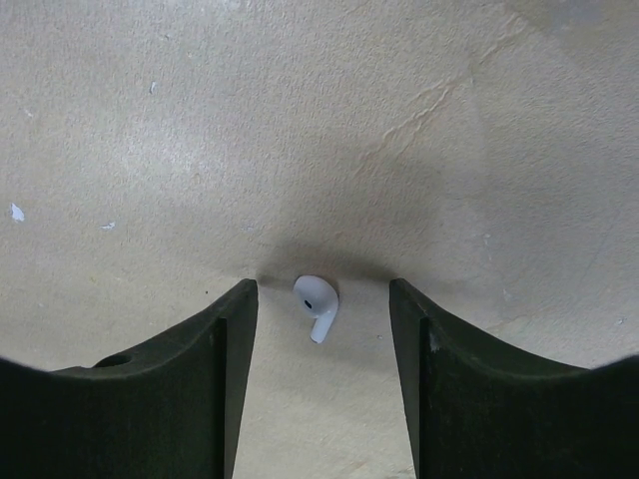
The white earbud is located 0.5 centimeters from the end effector's fingertips.
